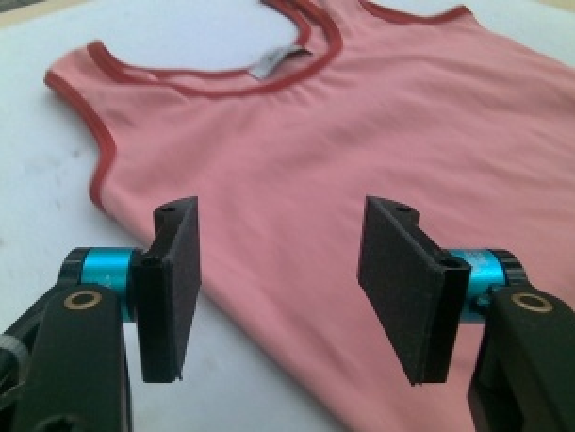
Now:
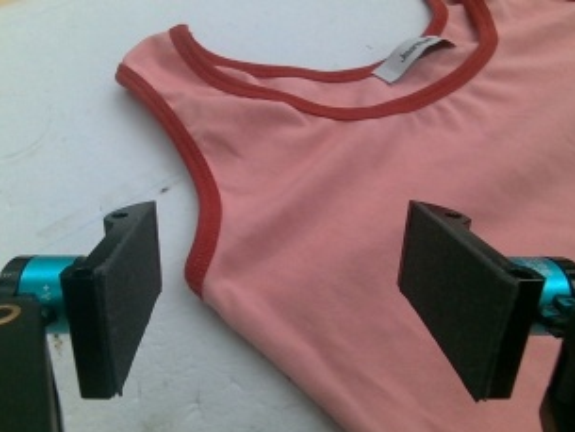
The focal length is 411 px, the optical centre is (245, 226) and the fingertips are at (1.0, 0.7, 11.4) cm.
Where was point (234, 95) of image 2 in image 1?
[133, 86]
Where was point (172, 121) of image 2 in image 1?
[83, 105]
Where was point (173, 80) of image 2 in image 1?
[88, 80]
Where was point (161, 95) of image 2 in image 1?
[76, 89]
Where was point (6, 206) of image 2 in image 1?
out of view
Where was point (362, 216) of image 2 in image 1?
[227, 163]
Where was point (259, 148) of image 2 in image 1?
[150, 121]
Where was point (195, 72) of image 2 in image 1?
[107, 74]
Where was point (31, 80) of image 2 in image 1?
out of view
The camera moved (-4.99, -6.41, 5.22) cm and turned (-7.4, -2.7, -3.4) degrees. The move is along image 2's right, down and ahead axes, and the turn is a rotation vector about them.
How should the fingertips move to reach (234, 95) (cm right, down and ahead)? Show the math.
Same point in image 1: (133, 86)
Lens distortion: small
With the camera's turn undone = (133, 86) rotated by (7.4, 2.7, 3.4) degrees = (158, 19)
Parallax in x = 158 − 234 = -76 px
Pixels from centre = 158 − 245 = -87 px
Depth = (focal length × move right − pixels from centre × move ahead) ÷ parallax = (411 × (-4.99) − (-87) × 5.22) ÷ (-76) = (-2050.89 − (-454.14)) ÷ (-76) = -1596.75 ÷ (-76) = 21.0 cm
Right of the camera = (x − centre x) × depth ÷ focal length = (234 − 245) × 21.0 ÷ 411 = -0.6 cm
Down from the camera = (y − centre y) × depth ÷ focal length = (95 − 226) × 21.0 ÷ 411 = -6.7 cm
From the fingertips = (right, down, depth) − fingertips = (-0.6, -6.7, 21.0) − (1.0, 0.7, 11.4) = (-1.6, -7.4, 9.6) cm
Between the fingers? no
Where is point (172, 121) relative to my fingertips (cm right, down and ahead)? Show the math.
Same point in image 1: (83, 105)
Lens distortion: small
With the camera's turn undone = (83, 105) rotated by (7.4, 2.7, 3.4) degrees = (107, 38)
Parallax in y = 38 − 121 = -83 px
Pixels from centre = 38 − 226 = -188 px
Depth = (focal length × move down − pixels from centre × move ahead) ÷ parallax = (411 × (-6.41) − (-188) × 5.22) ÷ (-83) = (-2634.51 − (-981.36)) ÷ (-83) = -1653.15 ÷ (-83) = 19.9 cm
Right of the camera = (x − centre x) × depth ÷ focal length = (172 − 245) × 19.9 ÷ 411 = -3.5 cm
Down from the camera = (y − centre y) × depth ÷ focal length = (121 − 226) × 19.9 ÷ 411 = -5.1 cm
From the fingertips = (right, down, depth) − fingertips = (-3.5, -5.1, 19.9) − (1.0, 0.7, 11.4) = (-4.5, -5.8, 8.5) cm
Between the fingers? no
